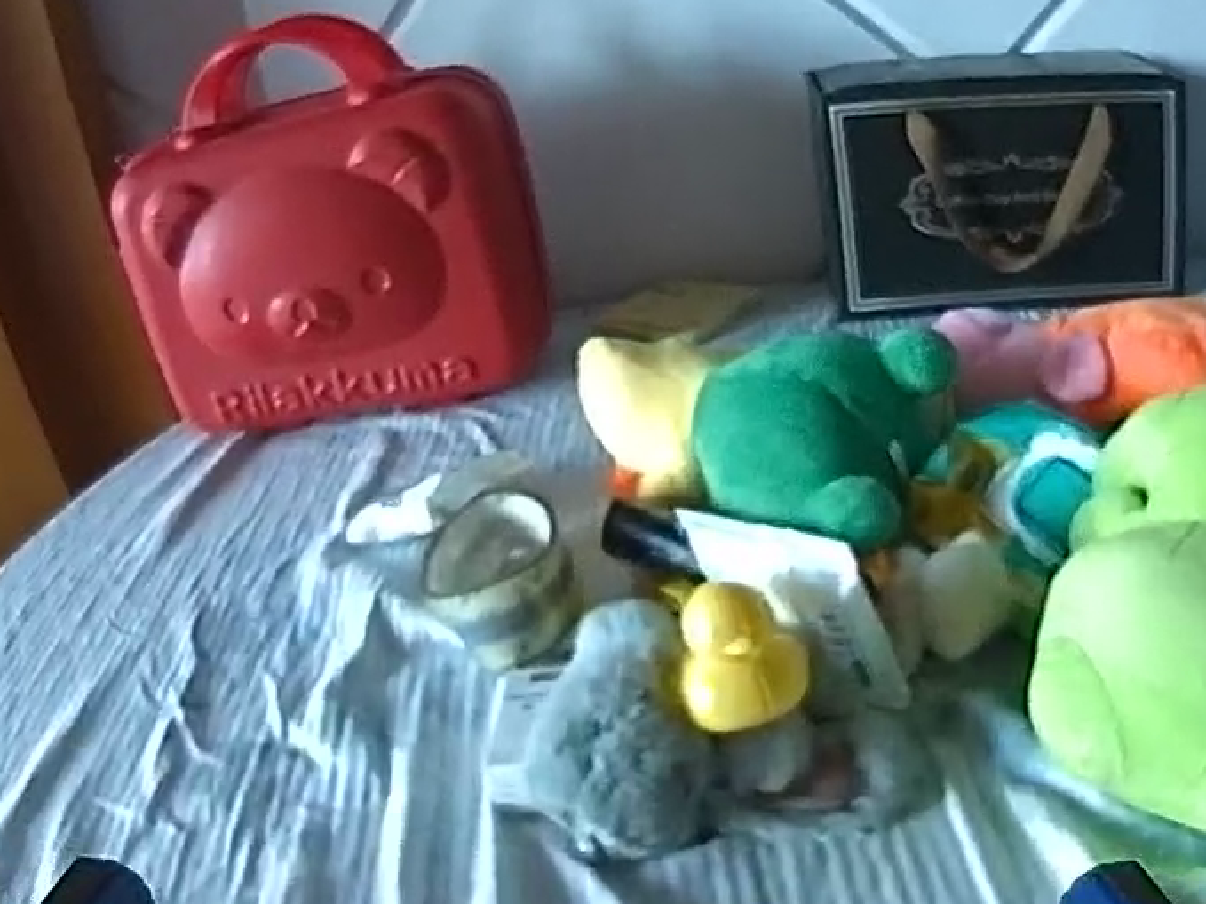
### Would taping a card over the left half of the image leave the dark green frog plush at pixel (809, 430) mostly uncovered?
A. no
B. yes
B

### Hit the black box at pixel (1004, 189) from its left side, as seen in the image: would it move toward the picture's middle?
A. no
B. yes
A

